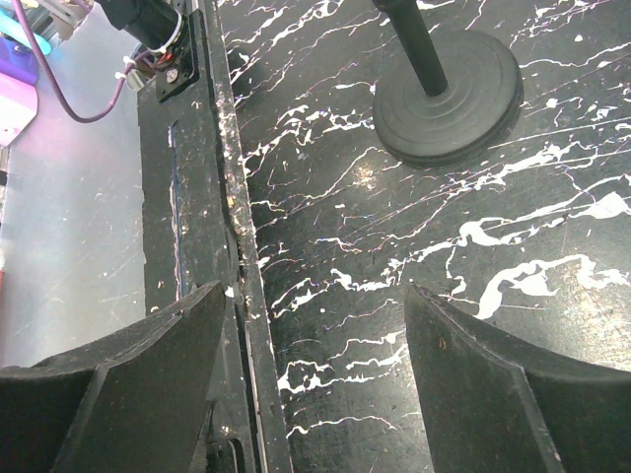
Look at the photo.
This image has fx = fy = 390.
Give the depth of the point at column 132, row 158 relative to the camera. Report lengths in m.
0.507 meters
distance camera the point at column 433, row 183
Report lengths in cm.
28.6 centimeters
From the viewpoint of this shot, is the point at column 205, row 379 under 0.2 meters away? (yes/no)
yes
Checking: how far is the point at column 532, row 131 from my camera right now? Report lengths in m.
0.259 meters
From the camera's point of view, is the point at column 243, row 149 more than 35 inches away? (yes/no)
no
